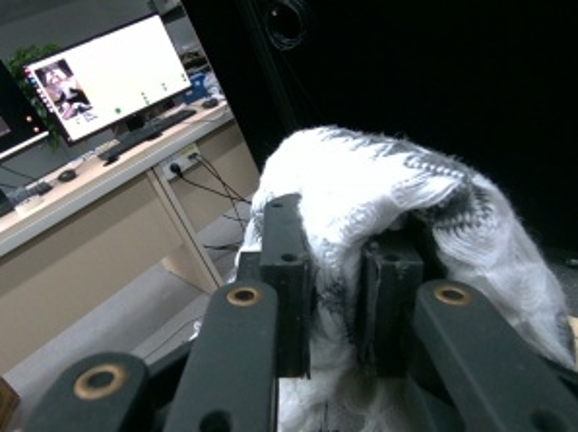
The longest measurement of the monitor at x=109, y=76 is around 59.6 centimetres.
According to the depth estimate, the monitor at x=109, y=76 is 179.6 centimetres from the camera.
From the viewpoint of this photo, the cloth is 8.6 centimetres away.
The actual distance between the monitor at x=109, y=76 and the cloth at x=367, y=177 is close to 195.2 centimetres.
